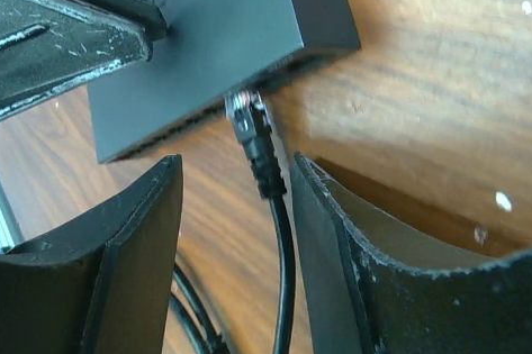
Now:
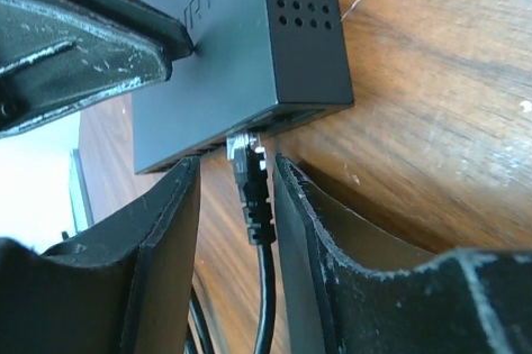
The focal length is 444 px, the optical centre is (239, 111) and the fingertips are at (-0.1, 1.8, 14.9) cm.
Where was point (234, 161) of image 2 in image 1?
[234, 121]
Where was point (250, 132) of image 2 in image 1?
[251, 88]
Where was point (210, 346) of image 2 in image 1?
[207, 318]
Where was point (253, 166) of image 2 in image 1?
[257, 122]
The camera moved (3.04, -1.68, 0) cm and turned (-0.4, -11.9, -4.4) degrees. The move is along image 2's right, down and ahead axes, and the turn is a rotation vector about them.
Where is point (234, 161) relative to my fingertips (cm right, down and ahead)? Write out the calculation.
Match in image 1: (234, 121)
Lens distortion: small
With the camera's turn undone = (234, 121) rotated by (0.4, 11.9, 4.4) degrees = (327, 121)
Parallax in x = 327 - 234 = 93 px
Pixels from centre = 327 - 239 = 88 px
Depth = (focal length · move right - pixels from centre · move ahead) / parallax = (444 · 3.04 - 88 · 0) / 93 = (1349.76 - 0) / 93 = 1349.76 / 93 = 14.5 cm
Right of the camera = (x - centre x) · depth / focal length = (234 - 239) · 14.5 / 444 = -0.2 cm
Down from the camera = (y - centre y) · depth / focal length = (161 - 111) · 14.5 / 444 = 1.6 cm
From the fingertips = (right, down, depth) - fingertips = (-0.2, 1.6, 14.5) - (-0.1, 1.8, 14.9) = (-0.1, -0.2, -0.4) cm
Between the fingers? yes
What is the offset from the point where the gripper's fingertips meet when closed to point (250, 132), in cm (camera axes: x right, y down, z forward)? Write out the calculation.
Match in image 1: (251, 88)
Lens distortion: small
With the camera's turn undone = (251, 88) rotated by (0.4, 11.9, 4.4) degrees = (347, 89)
Parallax in x = 347 - 250 = 97 px
Pixels from centre = 347 - 239 = 108 px
Depth = (focal length · move right - pixels from centre · move ahead) / parallax = (444 · 3.04 - 108 · 0) / 97 = (1349.76 - 0) / 97 = 1349.76 / 97 = 13.9 cm
Right of the camera = (x - centre x) · depth / focal length = (250 - 239) · 13.9 / 444 = 0.3 cm
Down from the camera = (y - centre y) · depth / focal length = (132 - 111) · 13.9 / 444 = 0.7 cm
From the fingertips = (right, down, depth) - fingertips = (0.3, 0.7, 13.9) - (-0.1, 1.8, 14.9) = (0.4, -1.1, -1.0) cm
Between the fingers? maybe
